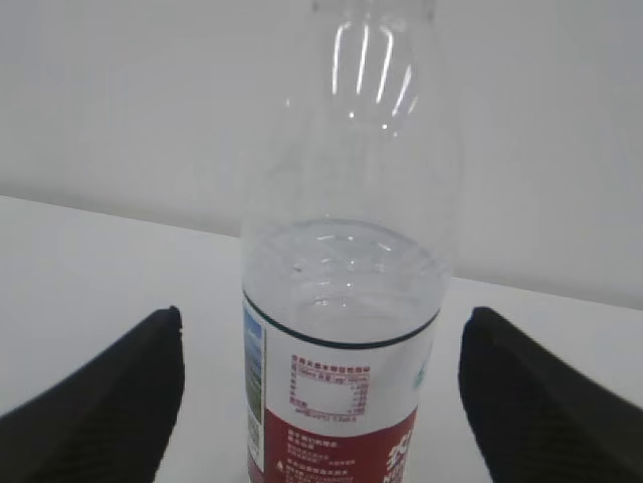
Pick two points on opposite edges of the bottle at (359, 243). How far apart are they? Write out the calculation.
Real size: about 17.1 cm
Endpoints: (244, 231), (451, 253)
Size in pixels = sqrt((451 - 244)^2 + (253 - 231)^2) = 208 px
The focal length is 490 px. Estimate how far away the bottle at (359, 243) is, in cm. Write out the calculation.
Depth = focal length * real size / size in pixels = 490 * 17.1 / 208 = 40.3 cm
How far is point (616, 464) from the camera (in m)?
0.06
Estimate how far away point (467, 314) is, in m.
0.34
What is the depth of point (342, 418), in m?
0.15
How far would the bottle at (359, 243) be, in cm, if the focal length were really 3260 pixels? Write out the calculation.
Depth = focal length * real size / size in pixels = 3260 * 17.1 / 208 = 268.0 cm
